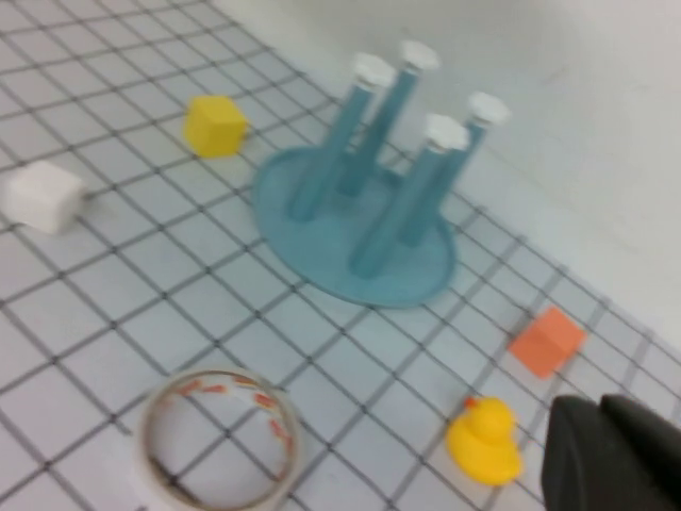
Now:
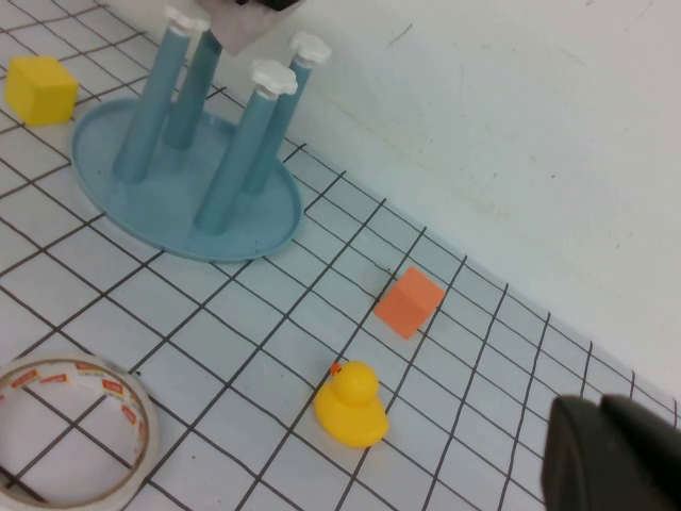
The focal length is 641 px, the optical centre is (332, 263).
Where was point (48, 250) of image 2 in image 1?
[213, 272]
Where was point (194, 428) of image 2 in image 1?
[333, 448]
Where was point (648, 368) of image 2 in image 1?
out of view
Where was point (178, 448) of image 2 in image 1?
[318, 466]
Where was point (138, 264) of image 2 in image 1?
[292, 291]
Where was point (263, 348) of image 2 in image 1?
[399, 377]
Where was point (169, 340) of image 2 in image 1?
[313, 361]
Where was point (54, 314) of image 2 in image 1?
[215, 330]
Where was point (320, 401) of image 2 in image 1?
[454, 434]
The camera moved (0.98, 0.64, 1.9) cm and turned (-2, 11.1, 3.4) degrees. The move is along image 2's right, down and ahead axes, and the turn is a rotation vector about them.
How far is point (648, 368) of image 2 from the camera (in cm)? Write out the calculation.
Same point in image 1: out of view, so can't triangulate
Depth by eye ≈ 61.2 cm
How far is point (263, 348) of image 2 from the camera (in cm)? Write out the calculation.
Same point in image 1: (399, 377)
Lens distortion: small
With the camera's turn undone = (399, 377) rotated by (2, -11.1, -3.4) degrees = (280, 353)
Shift in x = 280 - 263 = 17 px
Pixels from centre = 280 - 332 = -52 px
Depth = (focal length · move right - pixels from centre · move ahead) / shift = (641 · 0.98 - (-52) · 1.9) / 17 = (628.18 - (-98.8)) / 17 = 726.98 / 17 = 42.8 cm
